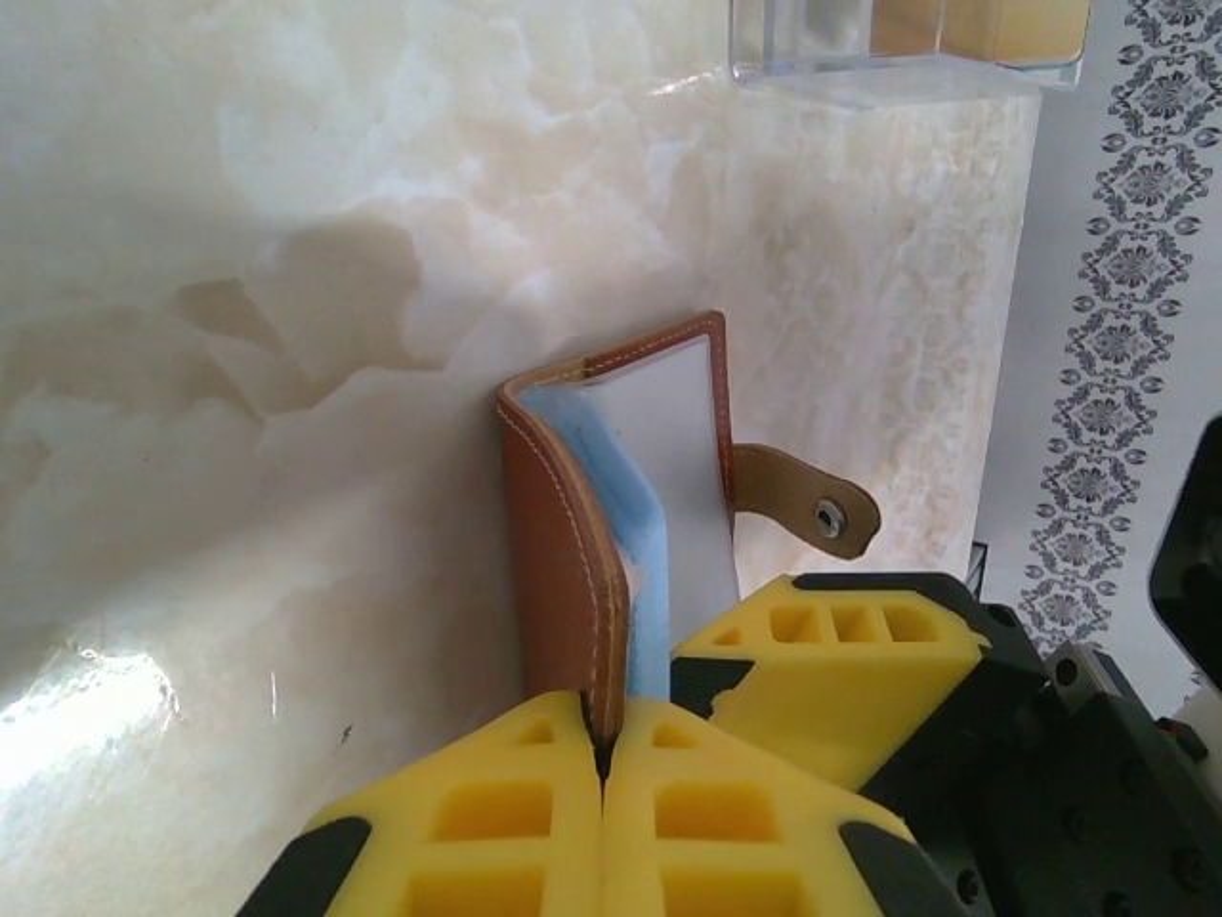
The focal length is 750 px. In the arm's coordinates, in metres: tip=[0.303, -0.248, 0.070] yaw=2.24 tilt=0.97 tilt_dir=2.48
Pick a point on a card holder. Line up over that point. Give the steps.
Card holder: at (564, 501)
Spot straight below the gripper: (334, 621)
Gap right in the picture ~ 0.011 m
Gap up in the picture ~ 0.026 m
Picture right, in the arm's axes = (cos(yaw), sin(yaw)) = (cos(2.24), sin(2.24)) = (-0.620, 0.784)
Picture up, in the arm's axes = (-sin(yaw), cos(yaw)) = (-0.784, -0.620)
Move = gap right * picture right + gap up * picture up = 0.011 * (-0.620, 0.784) + 0.026 * (-0.784, -0.620) = (-0.027, -0.007) m
New position = tip + move = (0.303, -0.248) + (-0.027, -0.007) = (0.276, -0.255) m
Length of the move = sqrt((-0.027)**2 + (-0.007)**2) = 0.028 m
Lined up already (within 0.02 m)? 0.028 >= 0.02, so no
